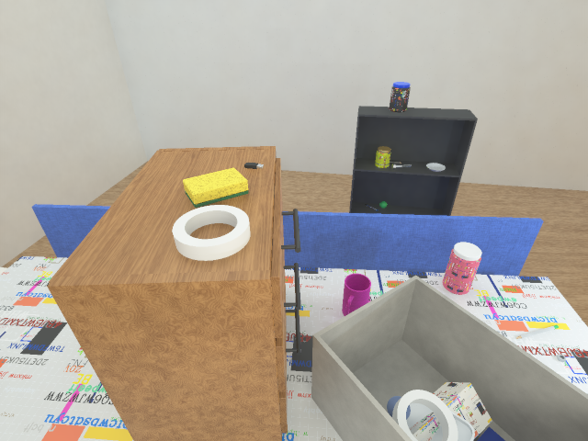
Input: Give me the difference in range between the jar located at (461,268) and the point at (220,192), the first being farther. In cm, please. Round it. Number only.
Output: 39
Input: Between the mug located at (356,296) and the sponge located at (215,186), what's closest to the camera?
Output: sponge
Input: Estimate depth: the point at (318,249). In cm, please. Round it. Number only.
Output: 129
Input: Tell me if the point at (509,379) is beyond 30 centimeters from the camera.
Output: Yes.
